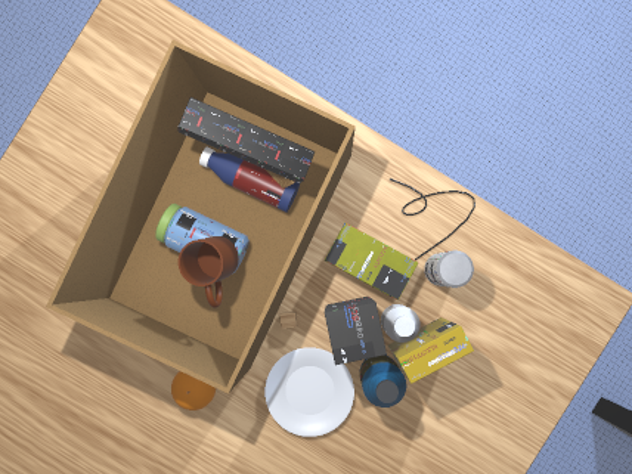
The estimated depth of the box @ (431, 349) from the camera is eighty-eight centimetres.
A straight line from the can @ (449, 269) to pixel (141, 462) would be fifty-eight centimetres long.
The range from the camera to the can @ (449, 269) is ninety-two centimetres.
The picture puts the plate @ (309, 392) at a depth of one hundred five centimetres.
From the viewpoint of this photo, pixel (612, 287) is one hundred five centimetres away.
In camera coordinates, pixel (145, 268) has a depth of one hundred seven centimetres.
